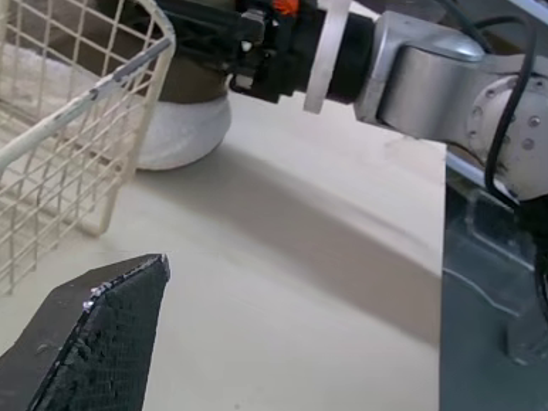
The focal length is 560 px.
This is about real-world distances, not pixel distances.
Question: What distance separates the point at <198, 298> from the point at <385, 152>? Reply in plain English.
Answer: Measured point to point, the point at <198, 298> and the point at <385, 152> are 9.3in apart.

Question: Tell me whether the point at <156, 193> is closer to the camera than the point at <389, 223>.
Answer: Yes

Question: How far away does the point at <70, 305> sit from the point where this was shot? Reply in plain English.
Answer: In this image, the depth of the point at <70, 305> is roughly 2.9in.

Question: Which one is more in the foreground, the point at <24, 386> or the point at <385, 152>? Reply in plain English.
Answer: Between the point at <24, 386> and the point at <385, 152>, the one more in the foreground is the point at <24, 386>.

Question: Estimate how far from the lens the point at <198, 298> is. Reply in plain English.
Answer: The camera sees the point at <198, 298> at a depth of 10.6in.

